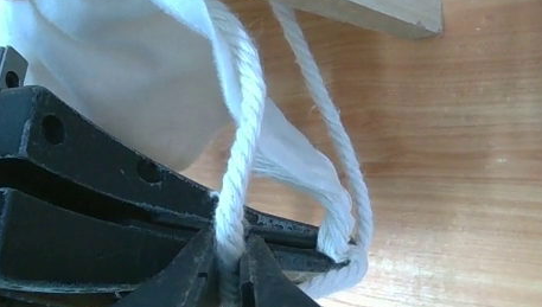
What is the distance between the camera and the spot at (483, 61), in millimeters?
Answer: ~200mm.
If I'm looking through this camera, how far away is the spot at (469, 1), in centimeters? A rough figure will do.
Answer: ~20cm.
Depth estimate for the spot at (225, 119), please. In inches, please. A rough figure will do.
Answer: ~8in.
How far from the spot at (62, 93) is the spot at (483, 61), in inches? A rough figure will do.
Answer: ~6in.
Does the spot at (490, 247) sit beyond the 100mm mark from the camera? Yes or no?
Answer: Yes.
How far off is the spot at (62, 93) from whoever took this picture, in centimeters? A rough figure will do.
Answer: ~16cm.
